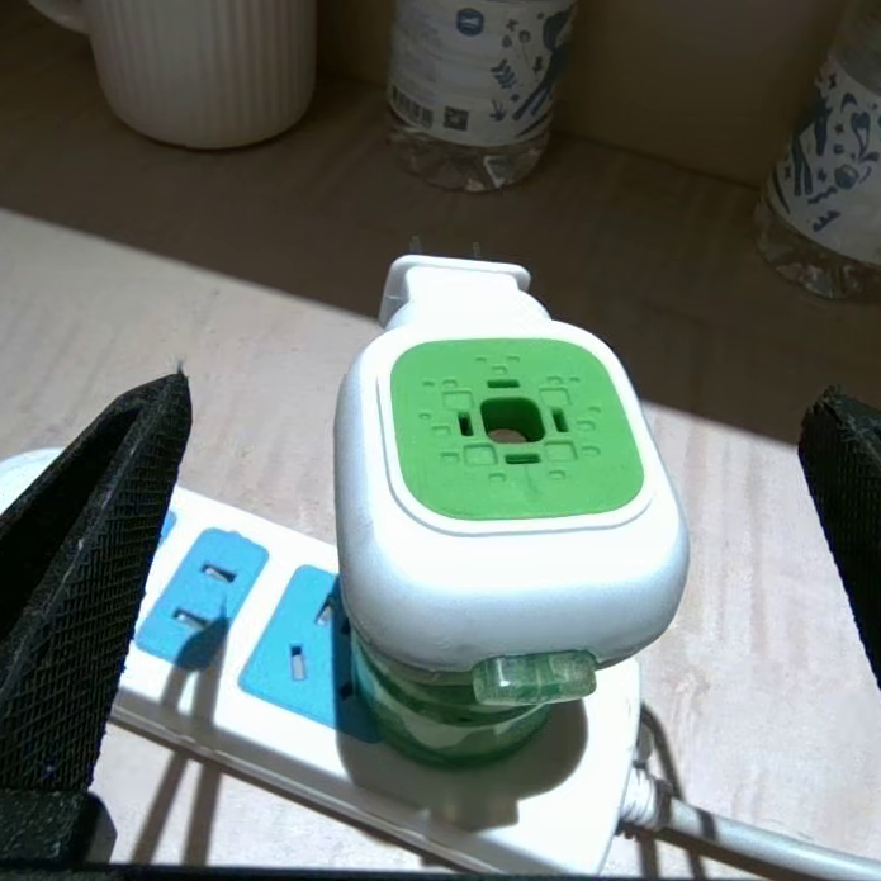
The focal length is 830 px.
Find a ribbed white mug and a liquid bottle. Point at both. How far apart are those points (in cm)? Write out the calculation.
Ribbed white mug: pixel (202, 33), depth ≈ 30.1 cm
Liquid bottle: pixel (483, 20), depth ≈ 28.0 cm
Gap across the image ≈ 10.2 cm
Depth gap = 30.1 - 28.0 = 2.1 cm
Straight-line distance = √(gap across the image² + depth gap²) = √(10.2² + 2.1²) = 10.4 cm
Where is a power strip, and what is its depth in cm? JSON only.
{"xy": [235, 682], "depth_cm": 17.4}
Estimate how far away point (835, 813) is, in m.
0.200
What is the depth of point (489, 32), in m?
0.283
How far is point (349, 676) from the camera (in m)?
0.178
